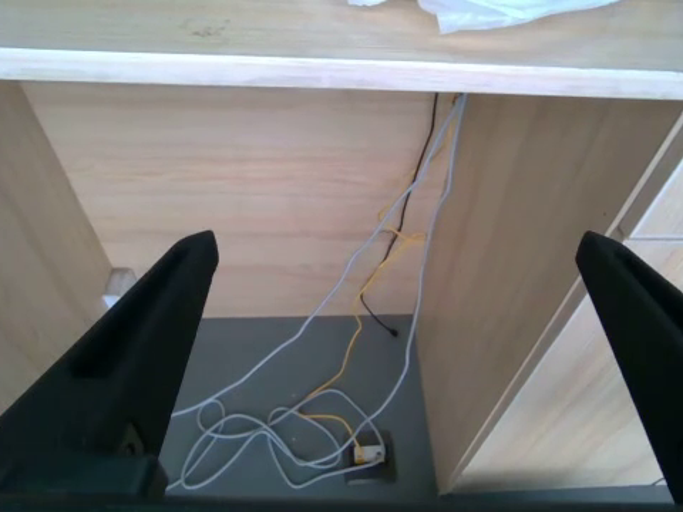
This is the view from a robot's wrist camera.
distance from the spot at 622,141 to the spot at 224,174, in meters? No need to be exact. ~0.74 m
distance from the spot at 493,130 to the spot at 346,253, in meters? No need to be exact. ~0.51 m
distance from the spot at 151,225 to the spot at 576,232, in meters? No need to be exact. ~0.88 m
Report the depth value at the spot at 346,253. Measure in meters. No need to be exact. Around 1.13 m.
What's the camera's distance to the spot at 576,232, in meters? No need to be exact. 0.47 m from the camera.
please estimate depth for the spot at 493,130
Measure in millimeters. Maybe 702 mm.
